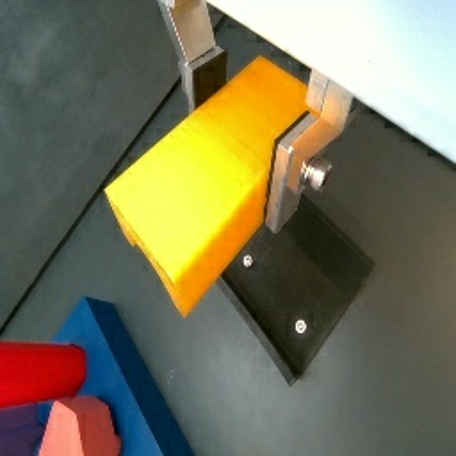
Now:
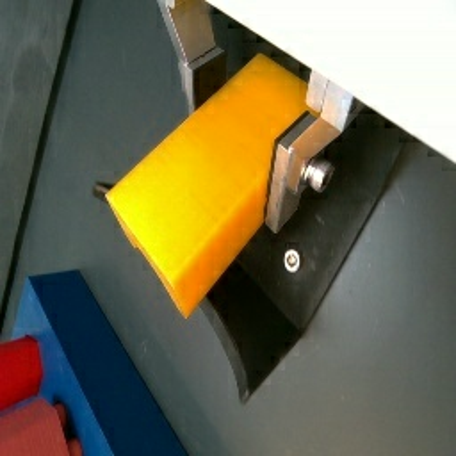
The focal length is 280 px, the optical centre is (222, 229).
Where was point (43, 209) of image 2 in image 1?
[82, 245]
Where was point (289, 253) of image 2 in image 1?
[299, 322]
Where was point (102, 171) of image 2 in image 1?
hidden
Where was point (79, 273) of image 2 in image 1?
[113, 306]
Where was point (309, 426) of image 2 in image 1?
[299, 439]
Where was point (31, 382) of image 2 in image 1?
[76, 381]
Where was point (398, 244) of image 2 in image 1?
[359, 329]
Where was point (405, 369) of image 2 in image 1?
[360, 402]
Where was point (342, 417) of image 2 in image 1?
[322, 432]
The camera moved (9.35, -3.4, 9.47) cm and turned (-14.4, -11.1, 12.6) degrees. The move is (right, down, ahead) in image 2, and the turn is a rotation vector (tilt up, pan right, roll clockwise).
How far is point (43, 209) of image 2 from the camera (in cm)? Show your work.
Same point in image 1: (82, 245)
Lens distortion: small
With the camera's turn undone = (82, 245) rotated by (14.4, 11.1, -12.6) degrees = (143, 198)
Shift in x = 143 - 43 = 100 px
Pixels from centre = 143 - 222 = -79 px
Depth = (focal length · move right - pixels from centre · move ahead) / shift = (280 · 9.35 - (-79) · 9.47) / 100 = (2618 - (-748.13)) / 100 = 3366.13 / 100 = 33.7 cm
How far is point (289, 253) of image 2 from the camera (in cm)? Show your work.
Same point in image 1: (299, 322)
Lens distortion: small, but non-square pixels can throw off triangulation
Depth ≈ 16.3 cm
